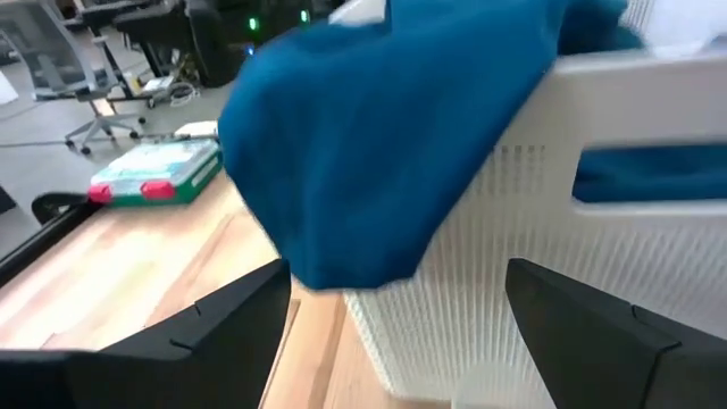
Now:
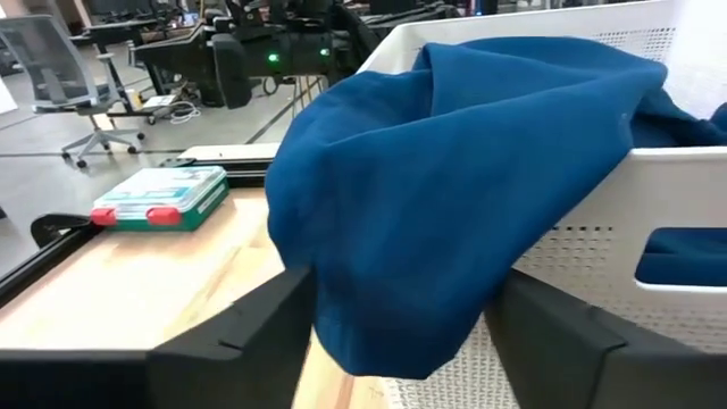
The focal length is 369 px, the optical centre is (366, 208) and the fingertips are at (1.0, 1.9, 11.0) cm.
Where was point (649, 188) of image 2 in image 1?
[577, 101]
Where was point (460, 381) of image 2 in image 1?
[425, 316]
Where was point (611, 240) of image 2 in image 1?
[545, 159]
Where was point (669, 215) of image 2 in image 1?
[598, 128]
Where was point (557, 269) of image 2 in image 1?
[498, 194]
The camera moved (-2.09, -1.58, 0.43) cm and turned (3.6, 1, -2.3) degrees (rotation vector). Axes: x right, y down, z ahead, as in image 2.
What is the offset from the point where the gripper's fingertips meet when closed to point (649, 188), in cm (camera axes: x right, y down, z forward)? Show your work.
Same point in image 1: (577, 101)
Lens distortion: small
Without the rotation = (577, 101) rotated by (-3.6, -1, 2.3) degrees = (569, 135)
Parallax in x = 569 − 649 = -80 px
Pixels from centre = 569 − 366 = 203 px
Depth = (focal length × move right − pixels from centre × move ahead) / parallax = (369 × (-2.09) − 203 × 0.43) / (-80) = (-771.21 − 87.29) / (-80) = -858.5 / (-80) = 10.7 cm
Right of the camera = (x − centre x) × depth / focal length = (649 − 366) × 10.7 / 369 = 8.2 cm
Down from the camera = (y − centre y) × depth / focal length = (188 − 208) × 10.7 / 369 = -0.6 cm
From the fingertips = (right, down, depth) − fingertips = (8.2, -0.6, 10.7) − (1.0, 1.9, 11.0) = (7.2, -2.5, -0.3) cm
Is that point where the fingertips would close? no
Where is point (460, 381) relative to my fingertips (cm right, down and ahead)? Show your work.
Same point in image 1: (425, 316)
Lens distortion: small
Without the rotation = (425, 316) rotated by (-3.6, -1, 2.3) degrees = (415, 344)
Parallax in x = 415 − 460 = -45 px
Pixels from centre = 415 − 366 = 49 px
Depth = (focal length × move right − pixels from centre × move ahead) / parallax = (369 × (-2.09) − 49 × 0.43) / (-45) = (-771.21 − 21.07) / (-45) = -792.28 / (-45) = 17.6 cm
Right of the camera = (x − centre x) × depth / focal length = (460 − 366) × 17.6 / 369 = 4.5 cm
Down from the camera = (y − centre y) × depth / focal length = (381 − 208) × 17.6 / 369 = 8.3 cm
From the fingertips = (right, down, depth) − fingertips = (4.5, 8.3, 17.6) − (1.0, 1.9, 11.0) = (3.5, 6.4, 6.6) cm
Is that point where the fingertips would close? no
